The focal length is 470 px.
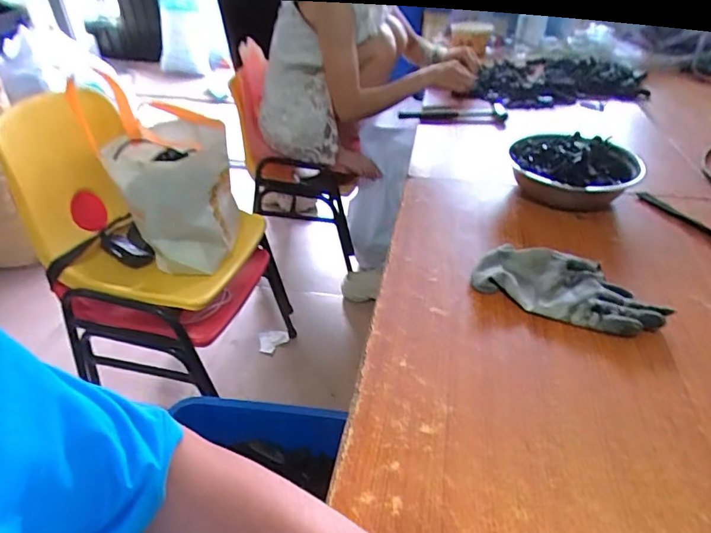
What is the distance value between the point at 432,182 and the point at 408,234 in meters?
0.166

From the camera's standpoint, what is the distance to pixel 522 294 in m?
0.548

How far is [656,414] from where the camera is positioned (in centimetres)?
43.4

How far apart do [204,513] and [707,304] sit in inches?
22.87

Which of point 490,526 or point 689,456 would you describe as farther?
point 689,456

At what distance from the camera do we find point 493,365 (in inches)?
18.74

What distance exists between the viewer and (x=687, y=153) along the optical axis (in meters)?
0.896

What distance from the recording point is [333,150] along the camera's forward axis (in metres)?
1.328

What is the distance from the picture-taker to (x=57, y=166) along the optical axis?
1002 mm

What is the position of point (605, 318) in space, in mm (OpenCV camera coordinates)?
(272, 57, 513)

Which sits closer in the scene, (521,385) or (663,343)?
(521,385)

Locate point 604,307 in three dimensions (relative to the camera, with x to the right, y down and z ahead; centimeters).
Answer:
(27.5, 4.5, 52.0)

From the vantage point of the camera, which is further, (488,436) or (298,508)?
(488,436)

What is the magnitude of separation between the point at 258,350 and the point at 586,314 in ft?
3.084

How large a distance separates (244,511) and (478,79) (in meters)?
1.268

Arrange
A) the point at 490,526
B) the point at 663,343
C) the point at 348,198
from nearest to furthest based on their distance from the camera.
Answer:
the point at 490,526 < the point at 663,343 < the point at 348,198

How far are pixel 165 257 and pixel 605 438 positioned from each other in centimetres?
78.9

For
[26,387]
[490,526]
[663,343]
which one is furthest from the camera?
[663,343]

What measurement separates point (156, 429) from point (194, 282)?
0.648 metres

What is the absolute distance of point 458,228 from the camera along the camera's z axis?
2.255ft

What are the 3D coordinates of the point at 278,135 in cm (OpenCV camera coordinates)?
(-20.1, -34.1, 122.2)

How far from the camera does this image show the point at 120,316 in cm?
92.6

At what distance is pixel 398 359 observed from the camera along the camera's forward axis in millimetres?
484
